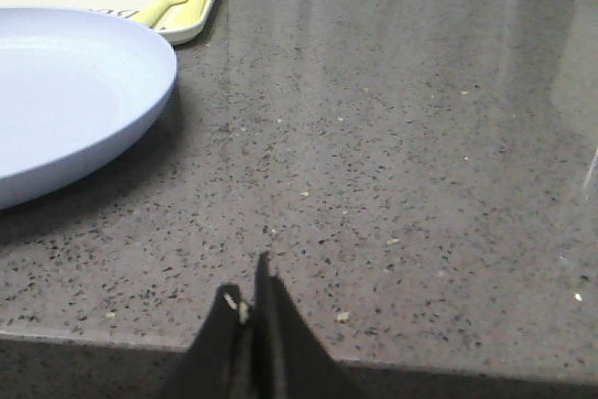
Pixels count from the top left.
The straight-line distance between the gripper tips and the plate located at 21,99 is twenty-five centimetres.
